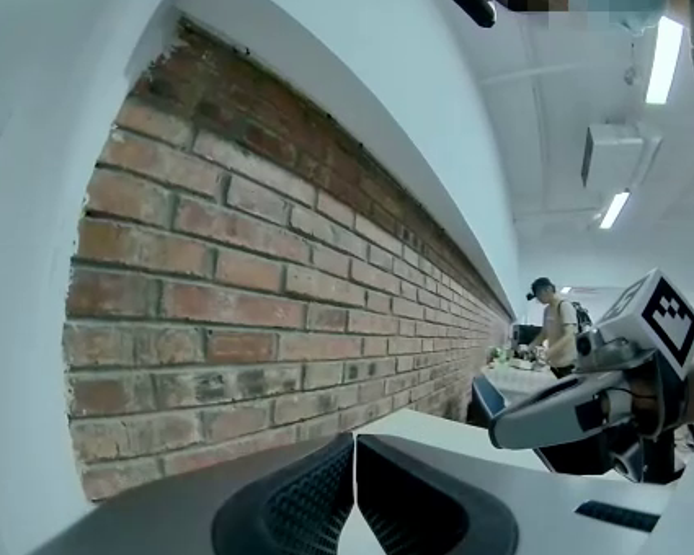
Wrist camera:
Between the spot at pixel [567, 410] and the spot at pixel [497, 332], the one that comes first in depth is the spot at pixel [567, 410].
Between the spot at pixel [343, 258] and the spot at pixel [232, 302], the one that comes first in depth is the spot at pixel [232, 302].
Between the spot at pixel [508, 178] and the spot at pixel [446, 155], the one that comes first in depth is the spot at pixel [446, 155].
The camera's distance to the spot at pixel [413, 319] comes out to 825 millimetres.
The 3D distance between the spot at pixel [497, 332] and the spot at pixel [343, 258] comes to 2848 millimetres.
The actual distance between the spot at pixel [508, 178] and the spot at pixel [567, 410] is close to 3737 millimetres.
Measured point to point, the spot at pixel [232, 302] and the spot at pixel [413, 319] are 632 millimetres apart.
